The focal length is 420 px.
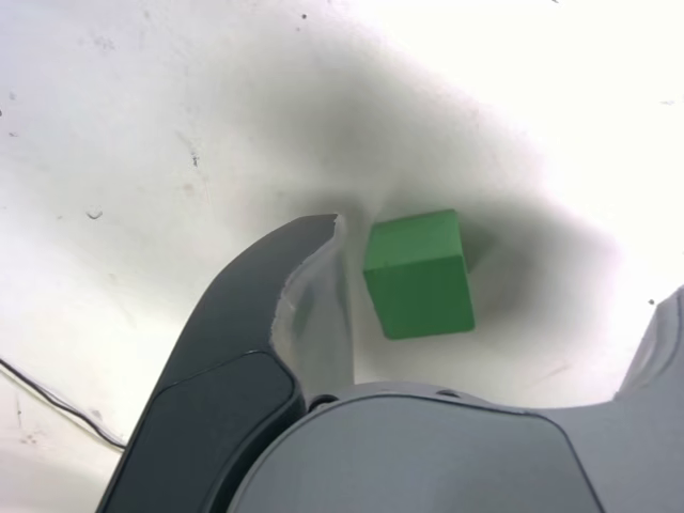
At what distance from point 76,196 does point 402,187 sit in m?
0.175

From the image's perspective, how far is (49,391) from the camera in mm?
341

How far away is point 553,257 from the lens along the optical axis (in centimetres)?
19.6

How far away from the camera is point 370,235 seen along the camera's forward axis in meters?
0.193

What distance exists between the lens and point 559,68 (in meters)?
0.153

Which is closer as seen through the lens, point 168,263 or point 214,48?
point 214,48

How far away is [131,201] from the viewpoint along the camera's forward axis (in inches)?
8.69

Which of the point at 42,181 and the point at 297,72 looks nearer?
the point at 297,72

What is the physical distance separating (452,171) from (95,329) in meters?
0.256

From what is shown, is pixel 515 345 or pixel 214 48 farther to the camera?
pixel 515 345

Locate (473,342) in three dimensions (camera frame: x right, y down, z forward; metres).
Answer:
(0.076, 0.048, 0.233)

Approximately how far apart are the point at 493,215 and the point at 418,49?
0.079m

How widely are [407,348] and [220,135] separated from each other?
0.507 ft

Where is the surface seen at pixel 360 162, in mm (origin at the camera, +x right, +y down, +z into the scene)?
(10, -42, 187)

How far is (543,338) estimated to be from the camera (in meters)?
0.223

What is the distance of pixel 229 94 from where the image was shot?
0.180 m

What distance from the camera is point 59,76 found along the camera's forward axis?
7.42 inches

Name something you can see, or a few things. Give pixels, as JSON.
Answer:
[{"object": "green cube", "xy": [418, 274]}]
